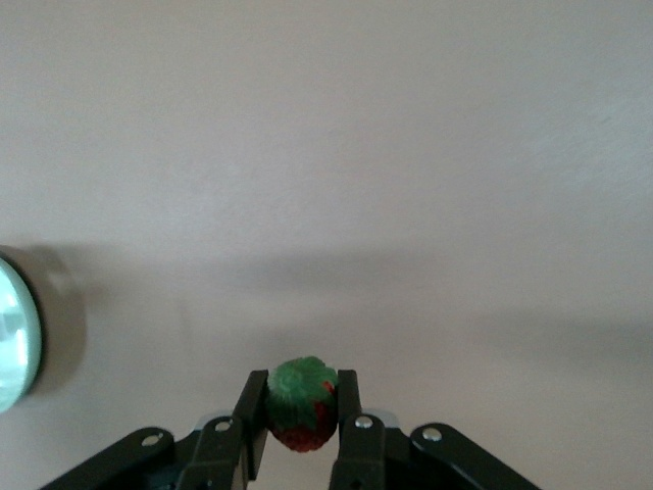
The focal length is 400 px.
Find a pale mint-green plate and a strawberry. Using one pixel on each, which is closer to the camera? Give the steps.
Pale mint-green plate: at (18, 313), depth: about 38.1 cm
Strawberry: at (300, 402), depth: about 13.3 cm
Depths: 13.3 < 38.1
Closer to the camera: strawberry
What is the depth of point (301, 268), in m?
0.325
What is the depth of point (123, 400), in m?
0.410
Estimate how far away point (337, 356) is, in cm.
32.2
